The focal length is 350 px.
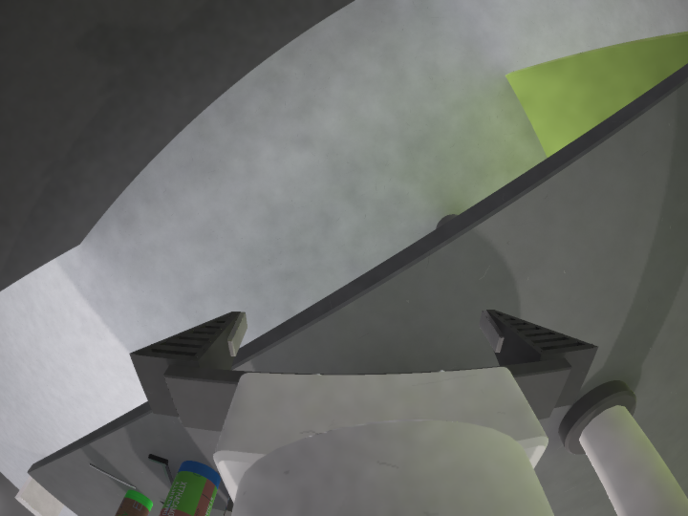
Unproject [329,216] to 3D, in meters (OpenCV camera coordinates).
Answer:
(-0.037, -0.103, 0.859)

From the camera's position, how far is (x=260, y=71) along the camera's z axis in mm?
732

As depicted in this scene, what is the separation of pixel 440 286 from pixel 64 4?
401 mm

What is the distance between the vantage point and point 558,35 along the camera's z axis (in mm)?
655

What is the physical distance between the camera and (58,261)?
93.4 cm

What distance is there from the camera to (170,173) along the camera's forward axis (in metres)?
0.826

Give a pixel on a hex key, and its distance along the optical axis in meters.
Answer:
[165,466], 0.303 meters

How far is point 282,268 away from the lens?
0.914 m

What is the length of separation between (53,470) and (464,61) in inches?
47.45

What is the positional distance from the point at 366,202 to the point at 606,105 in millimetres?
579

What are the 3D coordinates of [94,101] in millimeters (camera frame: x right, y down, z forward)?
(-354, -221, 368)

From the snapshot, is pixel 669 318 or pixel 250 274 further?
pixel 250 274

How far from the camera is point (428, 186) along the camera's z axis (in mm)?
823

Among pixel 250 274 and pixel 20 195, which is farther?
pixel 250 274

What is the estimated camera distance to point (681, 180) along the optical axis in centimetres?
18.1

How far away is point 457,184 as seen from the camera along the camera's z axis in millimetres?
818

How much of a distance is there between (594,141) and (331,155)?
674 mm

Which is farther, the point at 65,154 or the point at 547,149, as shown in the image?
the point at 547,149
